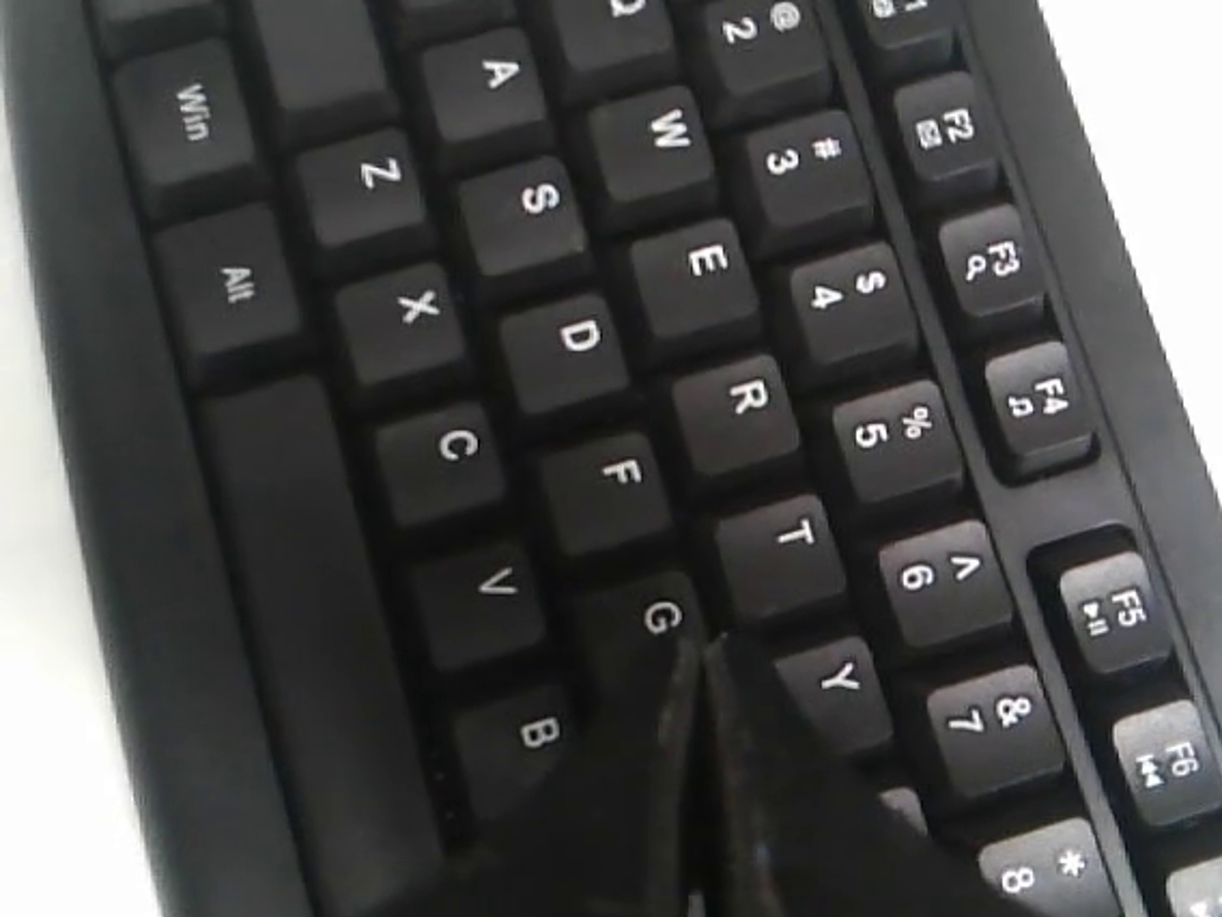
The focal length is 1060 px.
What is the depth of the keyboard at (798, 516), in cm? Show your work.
True span ~ 14.8 cm
Endpoints: (80, 516), (1220, 516)
Span in the image = 1220 - 80 = 1140 px
Depth = focal length * true span / span in the image = 1060 * 14.8 / 1140 = 13.8 cm
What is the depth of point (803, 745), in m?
0.091
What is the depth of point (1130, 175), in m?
0.164
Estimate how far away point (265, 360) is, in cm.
13.8
